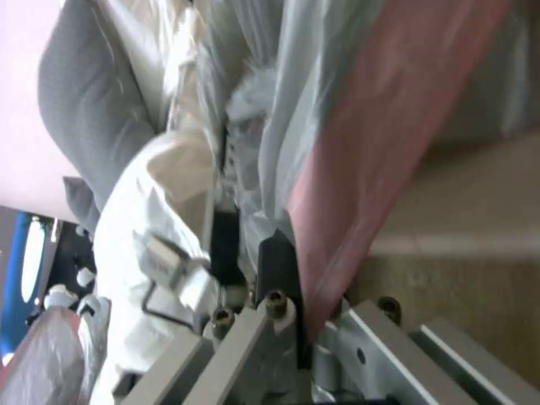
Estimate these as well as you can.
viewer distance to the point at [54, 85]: 0.618m
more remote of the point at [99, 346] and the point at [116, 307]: the point at [99, 346]
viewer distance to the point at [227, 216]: 0.239m
